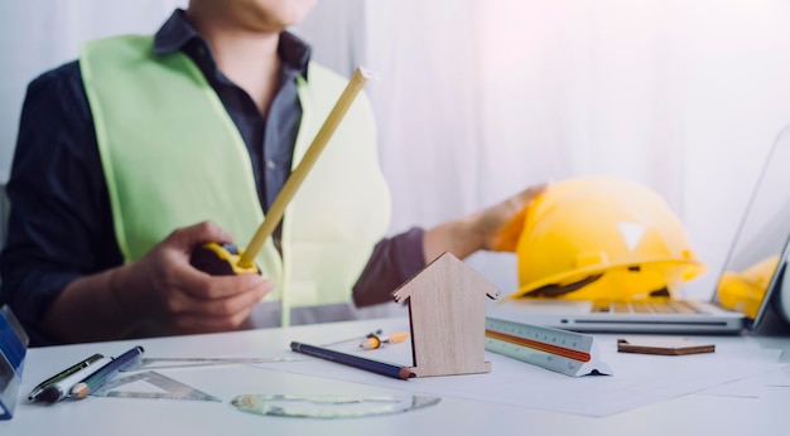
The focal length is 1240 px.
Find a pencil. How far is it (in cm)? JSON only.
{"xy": [355, 361], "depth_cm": 118.3}
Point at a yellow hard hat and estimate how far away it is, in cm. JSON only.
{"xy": [603, 242], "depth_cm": 174.3}
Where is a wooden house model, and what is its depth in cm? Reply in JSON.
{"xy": [447, 318], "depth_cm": 113.3}
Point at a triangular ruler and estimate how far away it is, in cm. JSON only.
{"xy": [157, 382], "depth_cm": 113.9}
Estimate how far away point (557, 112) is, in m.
2.12
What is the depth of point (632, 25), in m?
2.13
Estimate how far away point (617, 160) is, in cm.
212.4
